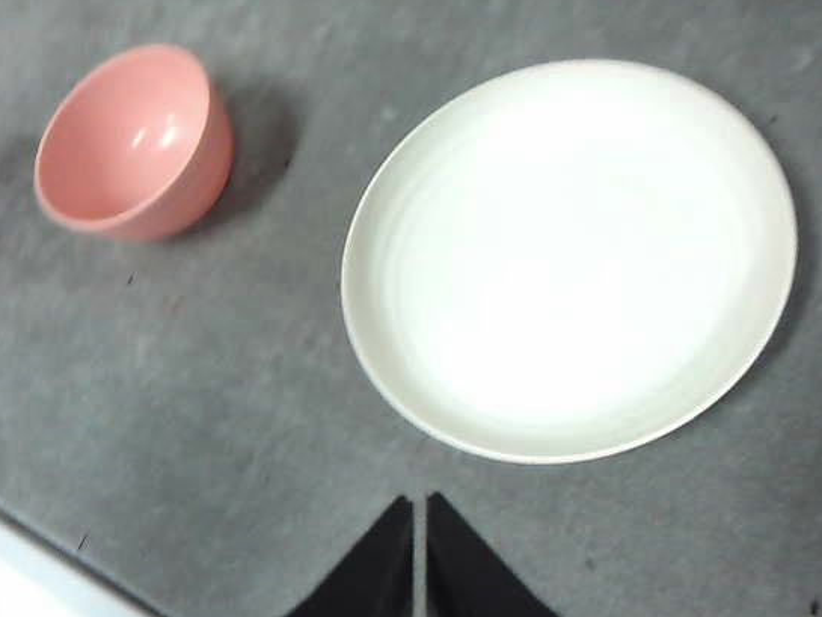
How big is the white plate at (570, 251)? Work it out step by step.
Physical size ≈ 20.0 cm
Endpoints: (362, 364), (775, 158)
Apparent size = √((775 − 362)² + (364 − 158)²) = 462 px
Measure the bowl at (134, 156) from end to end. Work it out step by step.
Physical size ≈ 11.3 cm
Endpoints: (49, 126), (232, 156)
Apparent size = √((232 − 49)² + (156 − 126)²) = 185 px
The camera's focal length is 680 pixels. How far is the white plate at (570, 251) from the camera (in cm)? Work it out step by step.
Depth = focal length × physical size ÷ apparent size = 680 × 20.0 ÷ 462 = 29.4 cm
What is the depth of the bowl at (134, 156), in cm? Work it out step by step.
Depth = focal length × physical size ÷ apparent size = 680 × 11.3 ÷ 185 = 41.5 cm
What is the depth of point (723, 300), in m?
0.290
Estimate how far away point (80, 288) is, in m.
0.427
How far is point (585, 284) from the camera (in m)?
0.318
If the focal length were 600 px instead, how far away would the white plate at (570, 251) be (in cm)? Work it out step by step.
Depth = focal length × physical size ÷ apparent size = 600 × 20.0 ÷ 462 = 26.0 cm
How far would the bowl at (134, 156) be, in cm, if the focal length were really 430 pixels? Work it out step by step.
Depth = focal length × physical size ÷ apparent size = 430 × 11.3 ÷ 185 = 26.3 cm
